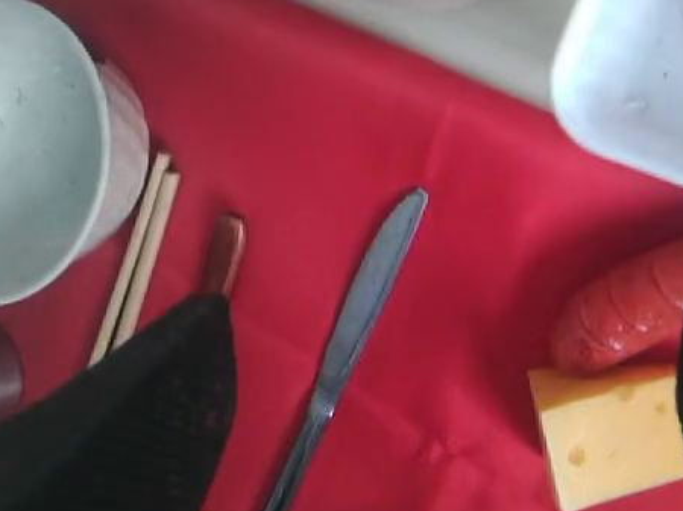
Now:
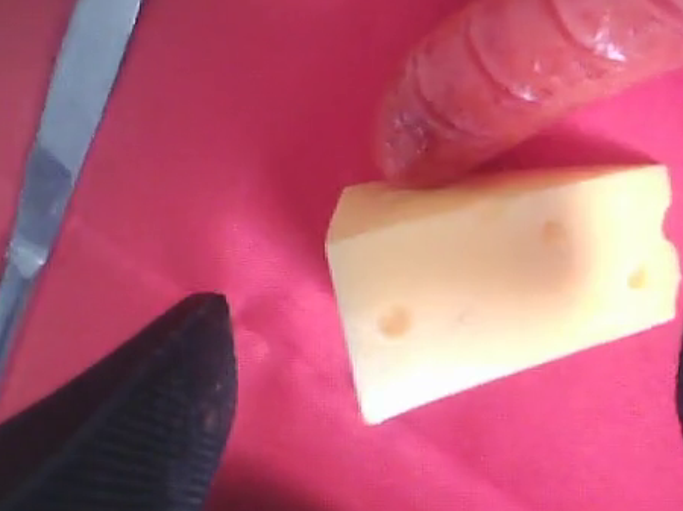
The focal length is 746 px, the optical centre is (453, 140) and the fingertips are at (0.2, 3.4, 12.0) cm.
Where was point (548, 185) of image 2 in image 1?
[657, 380]
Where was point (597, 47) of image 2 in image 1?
[682, 307]
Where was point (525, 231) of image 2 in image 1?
[647, 408]
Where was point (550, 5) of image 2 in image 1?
[655, 282]
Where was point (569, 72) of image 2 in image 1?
[667, 318]
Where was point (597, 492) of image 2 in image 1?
out of view
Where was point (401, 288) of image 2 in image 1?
[580, 437]
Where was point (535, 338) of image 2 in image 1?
[654, 469]
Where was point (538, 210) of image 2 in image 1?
[653, 394]
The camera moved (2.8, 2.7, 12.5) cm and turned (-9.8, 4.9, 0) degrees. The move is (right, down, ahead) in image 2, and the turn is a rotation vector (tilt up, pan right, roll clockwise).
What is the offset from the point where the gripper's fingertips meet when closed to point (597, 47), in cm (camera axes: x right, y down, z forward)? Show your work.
Match in image 1: (682, 307)
Lens distortion: small
Without the rotation = (682, 307) rotated by (9.8, -4.9, 0) degrees = (609, 174)
Shift in y = 174 - 47 = 127 px
Pixels from centre = 174 - 140 = 34 px
Depth = (focal length * move down - pixels from centre * move ahead) / shift = (746 * 2.7 - 34 * 12.5) / 127 = (2014.2 - 425) / 127 = 1589.2 / 127 = 12.5 cm
Right of the camera = (x - centre x) * depth / focal length = (597 - 453) * 12.5 / 746 = 2.4 cm
Down from the camera = (y - centre y) * depth / focal length = (47 - 140) * 12.5 / 746 = -1.6 cm
Offset = (right, down, depth) - fingertips = (2.4, -1.6, 12.5) - (0.2, 3.4, 12.0) = (2.2, -5.0, 0.5) cm
Between the fingers? no
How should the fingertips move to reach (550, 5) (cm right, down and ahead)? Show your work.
Match in image 1: (655, 282)
Lens distortion: small
Without the rotation = (655, 282) rotated by (9.8, -4.9, 0) degrees = (585, 151)
Shift in y = 151 - 5 = 146 px
Pixels from centre = 151 - 140 = 11 px
Depth = (focal length * move down - pixels from centre * move ahead) / shift = (746 * 2.7 - 11 * 12.5) / 146 = (2014.2 - 137.5) / 146 = 1876.7 / 146 = 12.9 cm
Right of the camera = (x - centre x) * depth / focal length = (550 - 453) * 12.9 / 746 = 1.7 cm
Down from the camera = (y - centre y) * depth / focal length = (5 - 140) * 12.9 / 746 = -2.3 cm
Offset = (right, down, depth) - fingertips = (1.7, -2.3, 12.9) - (0.2, 3.4, 12.0) = (1.5, -5.7, 0.9) cm
Between the fingers? no
